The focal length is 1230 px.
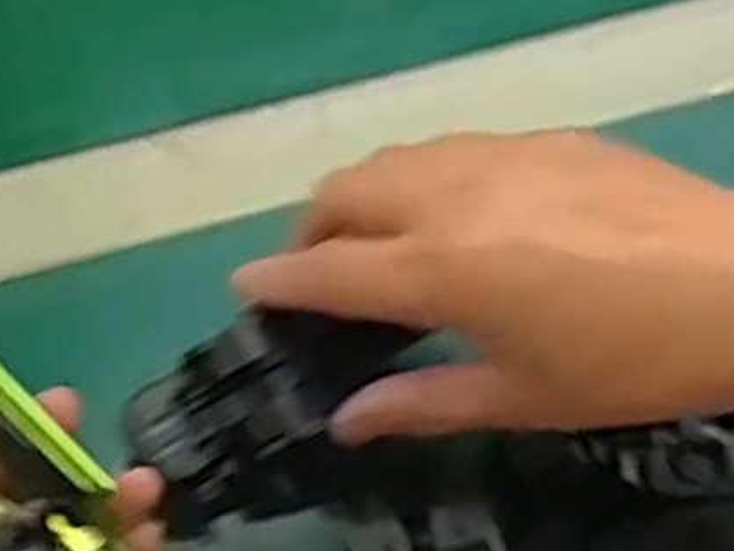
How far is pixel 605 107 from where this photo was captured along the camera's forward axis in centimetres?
48.4

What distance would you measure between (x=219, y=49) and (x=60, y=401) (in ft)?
0.695

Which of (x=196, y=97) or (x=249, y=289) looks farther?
(x=196, y=97)

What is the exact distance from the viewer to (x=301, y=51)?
490 millimetres

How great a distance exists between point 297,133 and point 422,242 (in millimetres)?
139

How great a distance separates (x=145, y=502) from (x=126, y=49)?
23.1cm

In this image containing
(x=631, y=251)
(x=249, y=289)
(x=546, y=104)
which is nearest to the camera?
(x=631, y=251)

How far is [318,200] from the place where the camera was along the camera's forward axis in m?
0.359

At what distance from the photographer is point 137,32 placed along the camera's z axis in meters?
0.488

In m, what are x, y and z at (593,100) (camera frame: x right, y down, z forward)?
(0.082, -0.064, 0.483)

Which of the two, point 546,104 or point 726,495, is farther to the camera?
point 546,104

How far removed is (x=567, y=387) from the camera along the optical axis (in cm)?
32.6

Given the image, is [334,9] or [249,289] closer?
[249,289]

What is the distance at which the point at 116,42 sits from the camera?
486 mm

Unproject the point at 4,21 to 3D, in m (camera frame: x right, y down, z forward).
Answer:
(-0.144, -0.101, 0.485)

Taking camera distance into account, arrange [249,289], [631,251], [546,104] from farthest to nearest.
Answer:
1. [546,104]
2. [249,289]
3. [631,251]

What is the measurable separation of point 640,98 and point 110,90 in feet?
0.658

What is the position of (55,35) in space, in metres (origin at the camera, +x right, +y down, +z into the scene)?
(-0.124, -0.095, 0.486)

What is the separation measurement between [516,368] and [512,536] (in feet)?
0.263

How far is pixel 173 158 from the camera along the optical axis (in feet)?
1.453

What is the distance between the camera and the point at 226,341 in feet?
1.227

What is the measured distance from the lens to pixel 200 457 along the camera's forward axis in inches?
14.29

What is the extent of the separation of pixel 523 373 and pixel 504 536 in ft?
0.244
